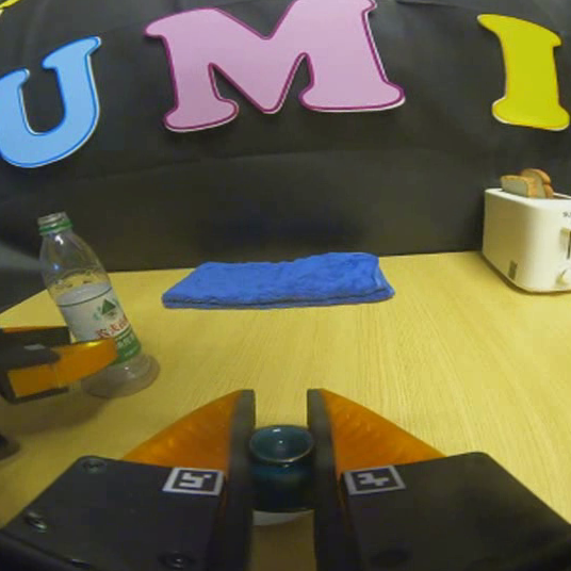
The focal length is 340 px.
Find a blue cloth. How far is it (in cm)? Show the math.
Location: (336, 278)
Endpoints: (168, 291), (382, 275)
Apparent size = √((382 - 168)² + (291 - 275)²) = 215 px
Actual size ≈ 35.6 cm
Distance from the camera = focal length × actual size / apparent size = 340 × 35.6 / 215 = 56.3 cm
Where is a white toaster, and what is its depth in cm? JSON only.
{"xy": [539, 227], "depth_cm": 35.1}
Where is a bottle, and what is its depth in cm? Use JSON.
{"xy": [85, 299], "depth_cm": 29.1}
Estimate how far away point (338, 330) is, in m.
0.41
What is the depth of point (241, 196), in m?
0.60
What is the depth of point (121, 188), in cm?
60.3
